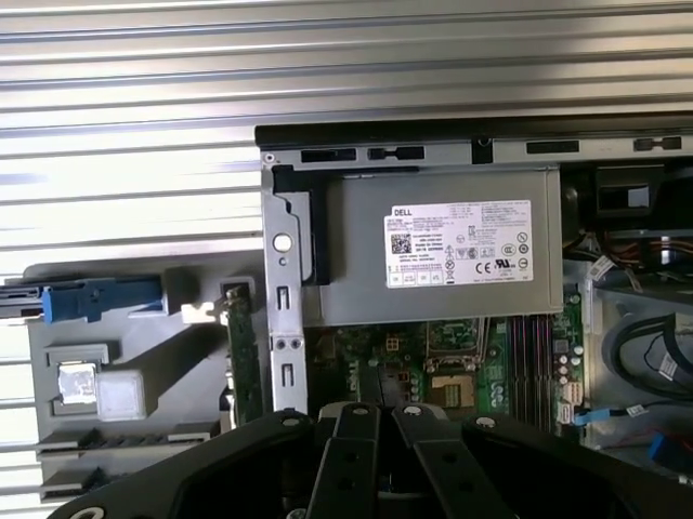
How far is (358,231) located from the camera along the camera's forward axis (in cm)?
22.2

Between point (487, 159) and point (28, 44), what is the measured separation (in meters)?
0.399

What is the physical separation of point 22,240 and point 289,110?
26.1 cm

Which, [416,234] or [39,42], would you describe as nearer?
[416,234]

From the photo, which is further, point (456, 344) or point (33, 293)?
point (456, 344)

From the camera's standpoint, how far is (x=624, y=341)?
38.3 cm

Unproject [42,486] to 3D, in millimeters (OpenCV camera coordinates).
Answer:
(-255, 185, 354)

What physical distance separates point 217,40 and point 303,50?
75mm

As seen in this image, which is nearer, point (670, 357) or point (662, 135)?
point (662, 135)

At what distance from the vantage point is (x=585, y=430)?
1.267ft

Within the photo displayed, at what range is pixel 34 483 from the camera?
0.383 meters

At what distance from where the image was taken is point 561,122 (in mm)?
211

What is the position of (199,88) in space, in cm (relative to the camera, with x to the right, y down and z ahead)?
(-12.8, -15.3, 36.8)

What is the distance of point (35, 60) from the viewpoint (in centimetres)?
36.5

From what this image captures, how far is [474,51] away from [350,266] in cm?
26.1

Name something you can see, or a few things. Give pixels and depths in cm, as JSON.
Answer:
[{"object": "ram", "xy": [240, 362], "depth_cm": 31.3}]

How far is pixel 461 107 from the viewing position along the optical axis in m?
0.371

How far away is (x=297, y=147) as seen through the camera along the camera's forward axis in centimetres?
20.9
